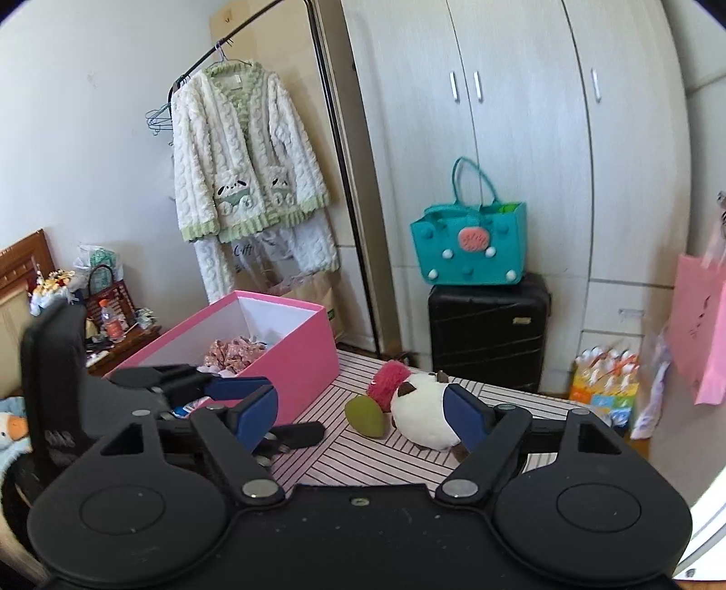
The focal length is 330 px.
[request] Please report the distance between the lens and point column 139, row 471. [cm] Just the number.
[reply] 5.4
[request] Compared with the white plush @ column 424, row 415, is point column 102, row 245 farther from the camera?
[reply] yes
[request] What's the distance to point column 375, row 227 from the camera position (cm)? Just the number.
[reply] 132.6
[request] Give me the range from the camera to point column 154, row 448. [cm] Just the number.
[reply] 6.6
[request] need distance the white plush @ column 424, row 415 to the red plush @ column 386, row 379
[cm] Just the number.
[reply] 8.3
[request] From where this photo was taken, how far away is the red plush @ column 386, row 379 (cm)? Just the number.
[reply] 38.8
